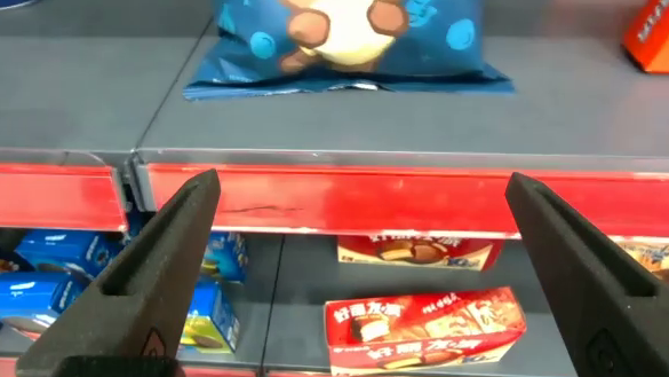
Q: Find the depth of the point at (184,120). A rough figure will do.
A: It's about 22 cm away.
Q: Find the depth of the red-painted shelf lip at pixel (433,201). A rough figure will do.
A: It's about 20 cm away.
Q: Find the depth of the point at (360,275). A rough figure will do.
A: It's about 56 cm away.
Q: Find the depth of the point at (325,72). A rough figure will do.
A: It's about 22 cm away.
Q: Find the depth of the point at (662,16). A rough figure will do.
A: It's about 22 cm away.
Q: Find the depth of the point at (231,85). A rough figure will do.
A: It's about 23 cm away.
